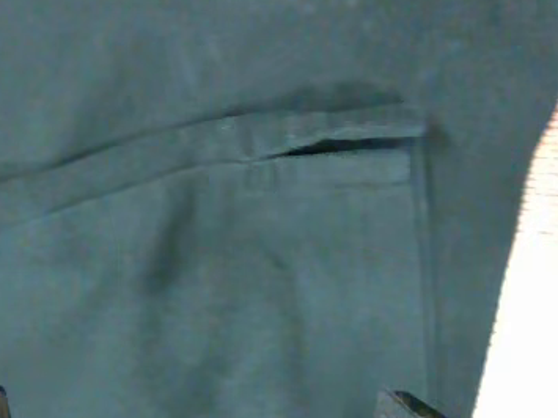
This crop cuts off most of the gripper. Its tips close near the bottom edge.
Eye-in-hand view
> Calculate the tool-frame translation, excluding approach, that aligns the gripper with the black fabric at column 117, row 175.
0.026 m to the left and 0.023 m up
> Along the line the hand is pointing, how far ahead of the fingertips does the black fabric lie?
0.070 m
